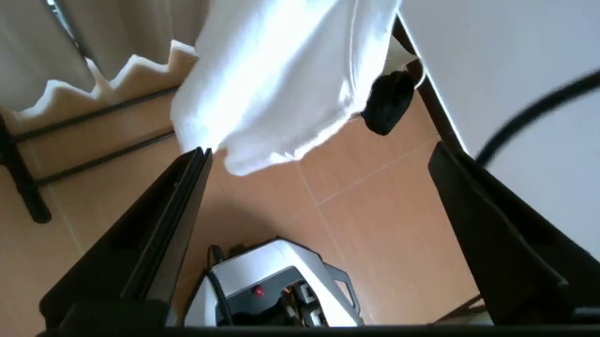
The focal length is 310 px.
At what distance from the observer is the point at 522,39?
115.1cm

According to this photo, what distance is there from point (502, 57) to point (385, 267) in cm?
100.5

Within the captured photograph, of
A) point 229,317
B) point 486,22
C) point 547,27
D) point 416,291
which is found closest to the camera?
point 229,317

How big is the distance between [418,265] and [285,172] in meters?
0.771

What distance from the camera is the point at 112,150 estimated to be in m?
1.078

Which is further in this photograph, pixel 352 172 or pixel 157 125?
pixel 352 172

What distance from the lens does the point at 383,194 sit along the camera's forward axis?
1.440 meters

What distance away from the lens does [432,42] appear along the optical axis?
1464 millimetres

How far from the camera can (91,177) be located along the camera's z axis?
1.041 metres

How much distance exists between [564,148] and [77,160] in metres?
1.801

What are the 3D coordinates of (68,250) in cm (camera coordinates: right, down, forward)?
(-73.8, 26.5, 98.0)

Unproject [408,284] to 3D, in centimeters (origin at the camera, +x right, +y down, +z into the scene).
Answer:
(50.6, 52.9, 139.3)

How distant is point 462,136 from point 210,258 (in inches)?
52.41

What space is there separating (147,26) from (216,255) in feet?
2.413

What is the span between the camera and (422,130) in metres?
1.593

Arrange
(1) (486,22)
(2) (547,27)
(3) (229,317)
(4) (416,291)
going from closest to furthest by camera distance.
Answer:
(3) (229,317) < (2) (547,27) < (1) (486,22) < (4) (416,291)

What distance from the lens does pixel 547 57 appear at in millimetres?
1113

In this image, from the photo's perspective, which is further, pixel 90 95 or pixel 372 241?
pixel 372 241

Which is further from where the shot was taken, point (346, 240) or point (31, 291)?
point (346, 240)

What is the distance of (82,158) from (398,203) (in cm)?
130.3

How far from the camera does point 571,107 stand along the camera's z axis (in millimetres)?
1113

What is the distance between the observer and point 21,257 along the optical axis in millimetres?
935

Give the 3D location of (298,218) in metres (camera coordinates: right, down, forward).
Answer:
(0.004, 0.207, 1.270)
